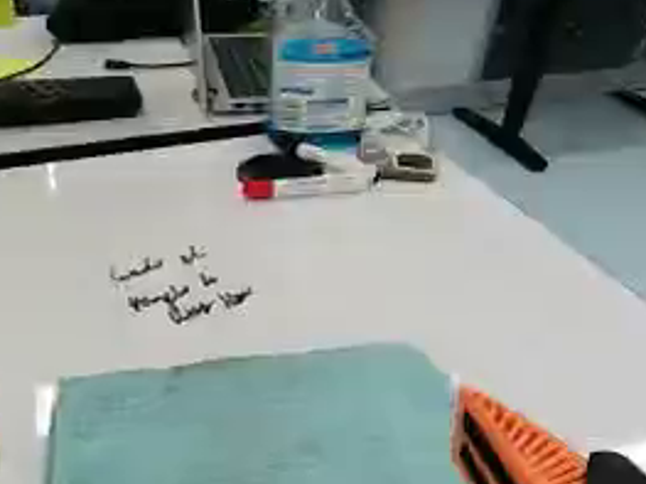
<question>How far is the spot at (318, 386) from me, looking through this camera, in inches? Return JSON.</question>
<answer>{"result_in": 14.5}</answer>
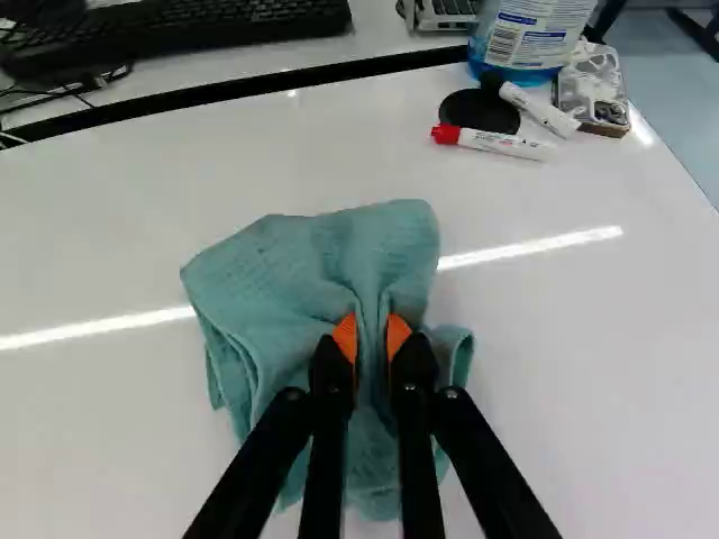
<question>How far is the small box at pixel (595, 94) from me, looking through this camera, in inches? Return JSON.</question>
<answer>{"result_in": 11.6}</answer>
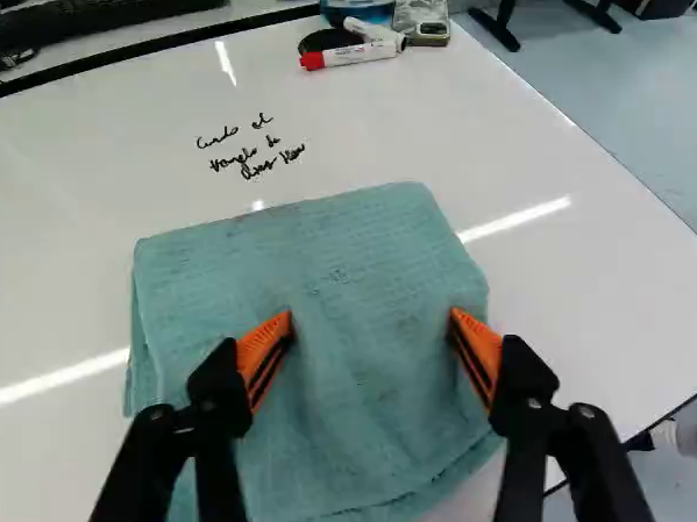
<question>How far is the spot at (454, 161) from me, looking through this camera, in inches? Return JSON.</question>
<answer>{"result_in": 10.5}</answer>
